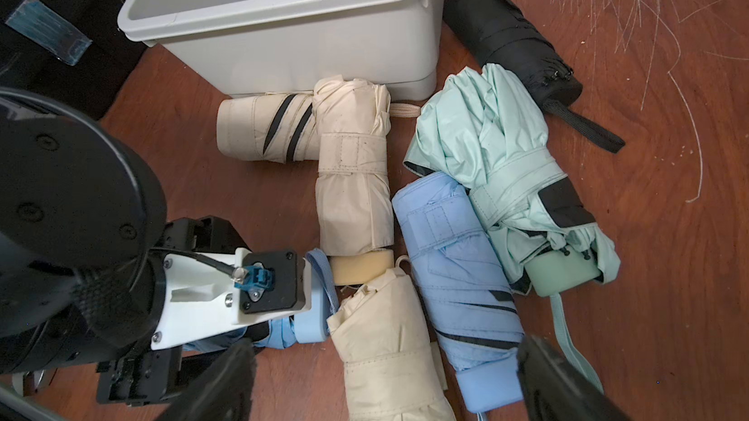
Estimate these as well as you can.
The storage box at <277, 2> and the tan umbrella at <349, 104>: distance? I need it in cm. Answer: Approximately 8.3 centimeters
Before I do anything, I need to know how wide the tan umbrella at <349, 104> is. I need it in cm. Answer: Approximately 5.5 centimeters
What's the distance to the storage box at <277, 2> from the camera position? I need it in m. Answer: Approximately 0.213 meters
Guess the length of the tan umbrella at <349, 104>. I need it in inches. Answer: Approximately 5.2 inches
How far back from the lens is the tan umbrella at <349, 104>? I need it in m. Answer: Approximately 0.253 meters
